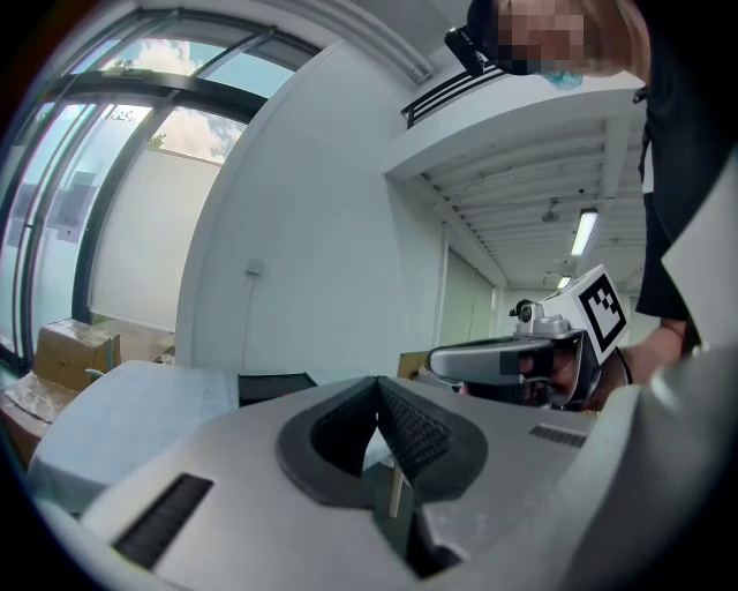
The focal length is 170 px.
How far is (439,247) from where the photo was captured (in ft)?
7.011

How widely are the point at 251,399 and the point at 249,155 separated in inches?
51.41

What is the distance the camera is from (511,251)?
2.875 m

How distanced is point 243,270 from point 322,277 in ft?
1.606

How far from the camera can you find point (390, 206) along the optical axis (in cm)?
154.6

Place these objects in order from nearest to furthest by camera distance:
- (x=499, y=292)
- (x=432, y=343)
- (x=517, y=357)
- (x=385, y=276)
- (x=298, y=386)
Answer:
(x=517, y=357) → (x=298, y=386) → (x=385, y=276) → (x=432, y=343) → (x=499, y=292)

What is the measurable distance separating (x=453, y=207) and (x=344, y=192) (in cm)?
168.5

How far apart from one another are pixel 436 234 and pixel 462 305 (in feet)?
5.134

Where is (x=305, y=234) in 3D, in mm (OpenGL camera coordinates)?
(-433, 390, -1061)

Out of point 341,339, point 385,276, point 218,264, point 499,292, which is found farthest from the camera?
point 499,292

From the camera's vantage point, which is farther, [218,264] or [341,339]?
[341,339]

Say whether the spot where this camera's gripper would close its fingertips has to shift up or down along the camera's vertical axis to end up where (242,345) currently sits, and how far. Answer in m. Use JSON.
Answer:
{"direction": "down", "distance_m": 0.236}

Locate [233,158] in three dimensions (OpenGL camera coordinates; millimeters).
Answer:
(-821, 812, -712)

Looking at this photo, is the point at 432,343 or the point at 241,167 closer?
the point at 241,167

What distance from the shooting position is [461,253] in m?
2.824

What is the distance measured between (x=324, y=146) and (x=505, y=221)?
257.4 cm

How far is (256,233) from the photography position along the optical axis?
87.3 cm

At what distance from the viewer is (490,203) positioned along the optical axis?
73.26 inches

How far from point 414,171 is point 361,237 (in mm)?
853

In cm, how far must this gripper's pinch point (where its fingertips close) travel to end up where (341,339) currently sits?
119.9

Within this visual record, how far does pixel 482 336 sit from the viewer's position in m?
3.955

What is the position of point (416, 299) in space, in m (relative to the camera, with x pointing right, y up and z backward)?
(0.485, -0.052, -1.818)

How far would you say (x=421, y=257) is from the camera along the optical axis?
186.1 centimetres

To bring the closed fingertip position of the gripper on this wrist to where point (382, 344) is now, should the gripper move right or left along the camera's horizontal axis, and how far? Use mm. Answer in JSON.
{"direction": "right", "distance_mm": 89}

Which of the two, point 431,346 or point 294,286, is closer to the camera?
point 294,286

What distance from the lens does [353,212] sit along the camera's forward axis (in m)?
1.291

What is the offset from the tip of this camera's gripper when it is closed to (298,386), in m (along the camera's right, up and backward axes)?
(-0.251, -0.251, -0.404)
